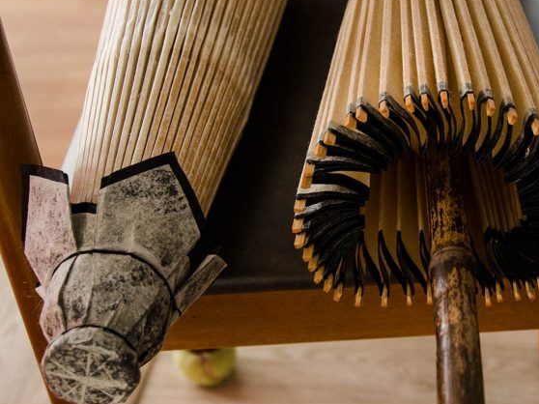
How long is the yellow ball located at (206, 365)?
1) 119 mm
2) 220 mm
3) 35 mm
4) 64 mm
Answer: 4)
what's the real distance the folded paper umbrella located at (168, 91) to the yellow ball located at (206, 365)
1) 353 mm
2) 221 mm
3) 565 mm
Answer: 3)
Between the folded paper umbrella located at (168, 91) and the umbrella tip cap located at (90, 367), which is nearer the lens?
1) the umbrella tip cap
2) the folded paper umbrella
Answer: 1)
